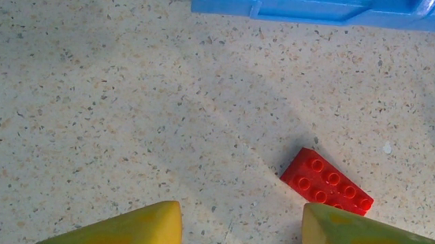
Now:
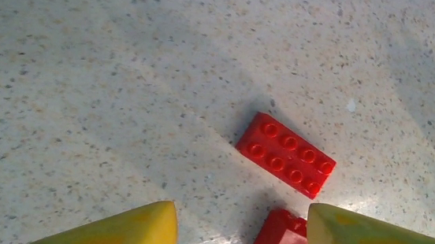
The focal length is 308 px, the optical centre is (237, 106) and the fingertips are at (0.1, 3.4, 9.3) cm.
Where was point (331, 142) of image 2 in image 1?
[368, 181]
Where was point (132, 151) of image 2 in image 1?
[188, 175]
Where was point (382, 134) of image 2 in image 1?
[415, 176]
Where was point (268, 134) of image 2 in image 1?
[314, 168]
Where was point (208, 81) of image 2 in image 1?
[260, 116]
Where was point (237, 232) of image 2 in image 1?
out of view
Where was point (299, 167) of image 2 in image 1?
[340, 201]
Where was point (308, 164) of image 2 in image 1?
[348, 200]
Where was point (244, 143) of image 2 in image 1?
[289, 175]
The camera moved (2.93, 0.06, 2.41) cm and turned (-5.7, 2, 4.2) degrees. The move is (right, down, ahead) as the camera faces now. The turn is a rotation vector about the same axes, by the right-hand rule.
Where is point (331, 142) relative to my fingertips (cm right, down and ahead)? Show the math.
Same point in image 1: (368, 181)
Lens distortion: small
Corrected for the turn = (368, 181) rotated by (5.7, -2, -4.2) degrees = (357, 139)
Disparity in x = 357 − 331 = 26 px
Pixels from centre = 357 − 237 = 120 px
Depth = (focal length × move right − pixels from centre × move ahead) ÷ disparity = (308 × 2.93 − 120 × 2.41) ÷ 26 = (902.44 − 289.2) ÷ 26 = 613.24 ÷ 26 = 23.6 cm
Right of the camera = (x − centre x) × depth ÷ focal length = (331 − 237) × 23.6 ÷ 308 = 7.2 cm
Down from the camera = (y − centre y) × depth ÷ focal length = (142 − 106) × 23.6 ÷ 308 = 2.8 cm
From the fingertips = (right, down, depth) − fingertips = (7.2, 2.8, 23.6) − (0.1, 3.4, 9.3) = (7.1, -0.6, 14.3) cm
Would closing now pinch that exact spot? no
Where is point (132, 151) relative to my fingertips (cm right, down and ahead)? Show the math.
Same point in image 1: (188, 175)
Lens distortion: small
Corrected for the turn = (188, 175) rotated by (5.7, -2, -4.2) degrees = (182, 147)
Disparity in x = 182 − 132 = 50 px
Pixels from centre = 182 − 237 = -55 px
Depth = (focal length × move right − pixels from centre × move ahead) ÷ disparity = (308 × 2.93 − (-55) × 2.41) ÷ 50 = (902.44 − (-132.55)) ÷ 50 = 1034.99 ÷ 50 = 20.7 cm
Right of the camera = (x − centre x) × depth ÷ focal length = (132 − 237) × 20.7 ÷ 308 = -7.1 cm
Down from the camera = (y − centre y) × depth ÷ focal length = (151 − 106) × 20.7 ÷ 308 = 3.0 cm
From the fingertips = (right, down, depth) − fingertips = (-7.1, 3.0, 20.7) − (0.1, 3.4, 9.3) = (-7.2, -0.4, 11.4) cm
Would closing now pinch that exact spot? no
